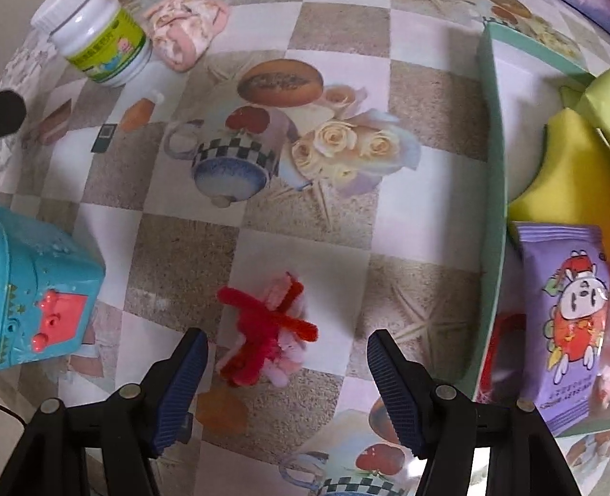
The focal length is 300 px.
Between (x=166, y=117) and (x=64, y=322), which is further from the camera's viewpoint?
(x=166, y=117)

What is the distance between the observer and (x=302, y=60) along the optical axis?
0.157m

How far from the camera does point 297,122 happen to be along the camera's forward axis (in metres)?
0.151

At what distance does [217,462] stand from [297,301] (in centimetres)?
10.8

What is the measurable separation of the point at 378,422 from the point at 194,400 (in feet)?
0.320

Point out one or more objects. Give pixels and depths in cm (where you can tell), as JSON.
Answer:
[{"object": "yellow cloth", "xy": [568, 171]}, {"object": "bottle", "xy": [97, 41], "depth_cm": 12.4}, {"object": "teal plastic box", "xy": [20, 286]}, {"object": "green tray", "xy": [491, 156], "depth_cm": 12.5}, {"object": "scrunchie", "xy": [186, 29], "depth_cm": 14.3}, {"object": "purple packet", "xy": [568, 315]}]

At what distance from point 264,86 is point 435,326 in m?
0.162

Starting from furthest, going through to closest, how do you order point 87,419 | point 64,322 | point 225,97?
point 225,97, point 64,322, point 87,419

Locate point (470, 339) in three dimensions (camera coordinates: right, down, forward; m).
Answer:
(0.083, 0.044, 0.125)

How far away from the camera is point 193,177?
0.154 meters

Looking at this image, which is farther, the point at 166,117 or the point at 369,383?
the point at 166,117

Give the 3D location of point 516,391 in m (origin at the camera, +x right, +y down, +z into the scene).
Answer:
(0.105, 0.068, 0.104)

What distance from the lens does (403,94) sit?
146 mm

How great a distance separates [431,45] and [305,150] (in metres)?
0.119

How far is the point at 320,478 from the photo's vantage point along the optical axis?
12.2cm

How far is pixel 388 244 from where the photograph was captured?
0.136 metres

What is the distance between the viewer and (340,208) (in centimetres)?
14.2

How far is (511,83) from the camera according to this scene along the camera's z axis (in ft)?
0.445
